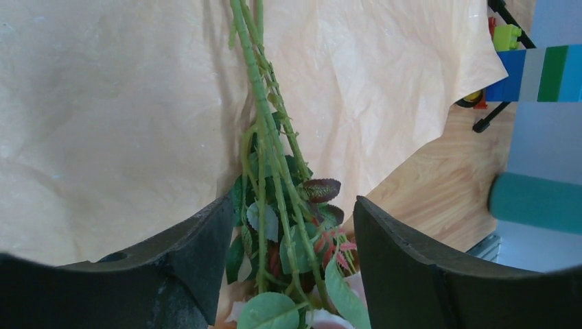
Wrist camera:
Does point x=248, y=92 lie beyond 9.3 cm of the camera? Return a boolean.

True

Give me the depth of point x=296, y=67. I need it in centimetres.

About 21.4 cm.

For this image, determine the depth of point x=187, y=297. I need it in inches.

About 3.3 in.

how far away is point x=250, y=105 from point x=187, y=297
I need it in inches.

It's about 5.3 in.

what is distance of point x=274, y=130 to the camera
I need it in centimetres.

I'd estimate 18.0 cm.

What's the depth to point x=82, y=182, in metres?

Estimated at 0.141 m.

